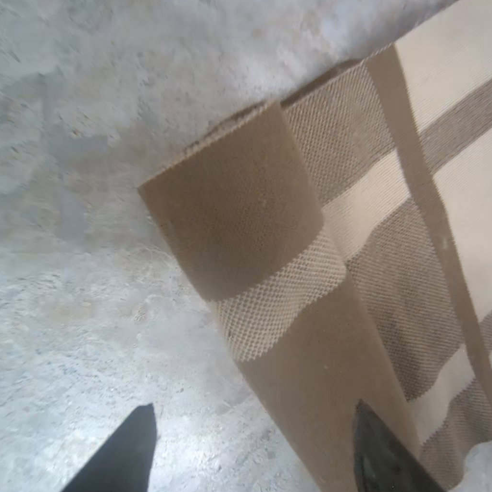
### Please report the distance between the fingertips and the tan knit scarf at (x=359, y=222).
12.8 centimetres

